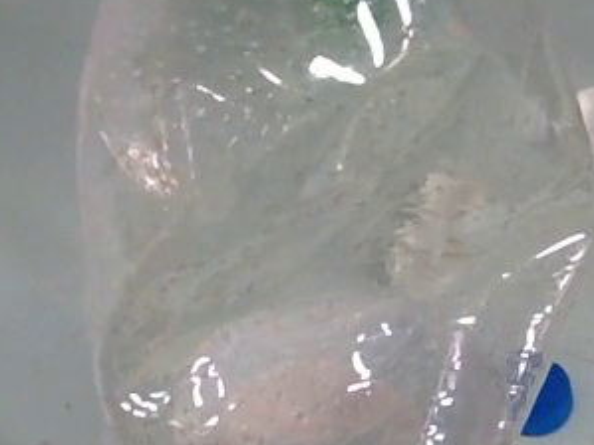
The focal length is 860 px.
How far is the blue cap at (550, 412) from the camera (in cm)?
32.9
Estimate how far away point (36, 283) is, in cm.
44.3
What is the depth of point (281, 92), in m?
0.10
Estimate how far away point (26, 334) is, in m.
0.42
